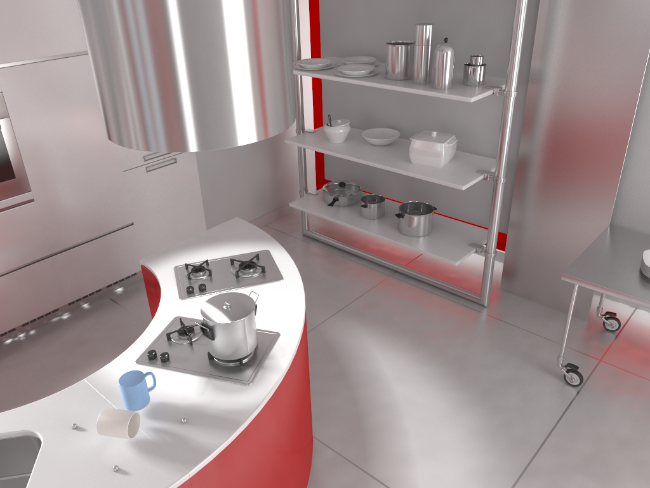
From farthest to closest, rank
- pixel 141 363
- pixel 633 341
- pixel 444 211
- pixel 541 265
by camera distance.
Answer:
pixel 444 211
pixel 541 265
pixel 633 341
pixel 141 363

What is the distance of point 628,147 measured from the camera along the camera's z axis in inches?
123

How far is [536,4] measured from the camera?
317 centimetres

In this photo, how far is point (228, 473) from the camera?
1741 mm

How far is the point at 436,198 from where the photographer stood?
13.5 feet

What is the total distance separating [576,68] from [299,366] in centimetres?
226

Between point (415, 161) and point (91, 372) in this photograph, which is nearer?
point (91, 372)

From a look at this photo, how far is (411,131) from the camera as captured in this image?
13.3 feet

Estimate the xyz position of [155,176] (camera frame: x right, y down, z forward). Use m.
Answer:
(-1.21, -0.48, 4.02)

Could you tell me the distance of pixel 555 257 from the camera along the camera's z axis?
3.59 m

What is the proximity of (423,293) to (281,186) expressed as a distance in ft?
5.74

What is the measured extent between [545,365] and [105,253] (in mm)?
2942

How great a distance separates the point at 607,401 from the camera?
9.80 feet

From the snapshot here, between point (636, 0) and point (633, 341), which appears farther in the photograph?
point (633, 341)

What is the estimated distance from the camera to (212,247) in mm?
2779

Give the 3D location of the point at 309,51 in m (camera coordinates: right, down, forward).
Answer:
(-0.13, -1.64, 4.80)

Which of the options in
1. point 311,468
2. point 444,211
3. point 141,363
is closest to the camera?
point 141,363

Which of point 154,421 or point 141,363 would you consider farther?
point 141,363

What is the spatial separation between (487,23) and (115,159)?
2.52 metres

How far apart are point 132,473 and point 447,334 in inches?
92.3

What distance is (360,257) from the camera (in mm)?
4416

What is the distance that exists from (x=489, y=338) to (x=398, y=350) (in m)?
0.58

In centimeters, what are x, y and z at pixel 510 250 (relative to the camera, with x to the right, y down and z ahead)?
(125, 4, 379)
